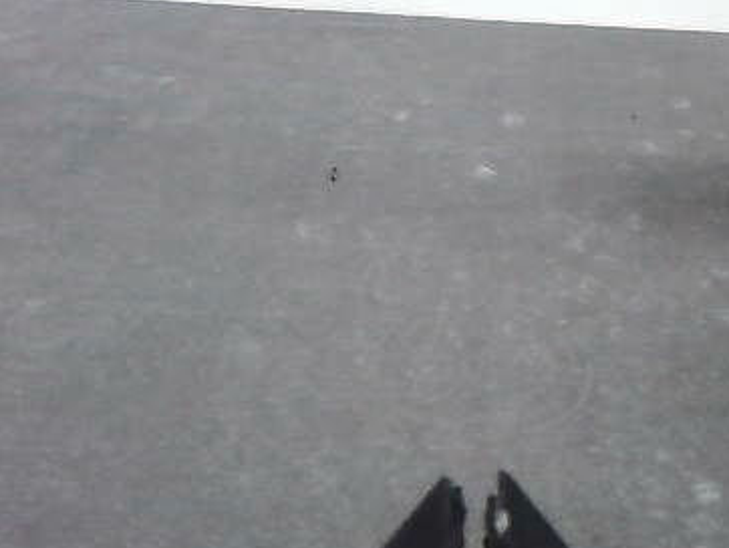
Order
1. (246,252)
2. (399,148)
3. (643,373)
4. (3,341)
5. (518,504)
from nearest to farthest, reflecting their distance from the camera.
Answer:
(518,504) < (643,373) < (3,341) < (246,252) < (399,148)

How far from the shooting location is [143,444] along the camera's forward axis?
0.303 meters

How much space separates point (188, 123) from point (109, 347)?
0.682 feet

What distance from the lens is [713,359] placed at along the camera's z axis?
0.336 metres

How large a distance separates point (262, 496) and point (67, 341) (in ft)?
0.366

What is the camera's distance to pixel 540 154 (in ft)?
1.620

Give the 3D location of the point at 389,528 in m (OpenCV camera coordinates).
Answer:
(0.007, 0.075, 0.269)

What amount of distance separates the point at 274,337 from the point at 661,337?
15.0 cm

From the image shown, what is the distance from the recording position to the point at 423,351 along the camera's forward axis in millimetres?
342

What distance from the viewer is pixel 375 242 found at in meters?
0.412

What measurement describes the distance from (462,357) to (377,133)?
0.688ft

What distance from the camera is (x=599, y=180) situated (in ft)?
1.532

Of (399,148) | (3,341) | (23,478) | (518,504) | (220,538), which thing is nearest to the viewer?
(518,504)

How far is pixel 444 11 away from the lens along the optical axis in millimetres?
697

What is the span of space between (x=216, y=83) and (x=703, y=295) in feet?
1.091

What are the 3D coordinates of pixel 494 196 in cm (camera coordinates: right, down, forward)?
(6.4, -3.9, 45.0)

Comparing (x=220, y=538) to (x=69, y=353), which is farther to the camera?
(x=69, y=353)

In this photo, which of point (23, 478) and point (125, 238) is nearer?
point (23, 478)

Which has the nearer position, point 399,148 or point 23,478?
point 23,478

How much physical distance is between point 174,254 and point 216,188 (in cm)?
6.4

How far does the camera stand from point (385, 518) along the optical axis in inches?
10.70

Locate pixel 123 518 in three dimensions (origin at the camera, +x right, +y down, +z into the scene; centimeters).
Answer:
(-6.9, 7.1, 27.6)

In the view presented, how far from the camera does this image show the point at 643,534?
0.264 metres
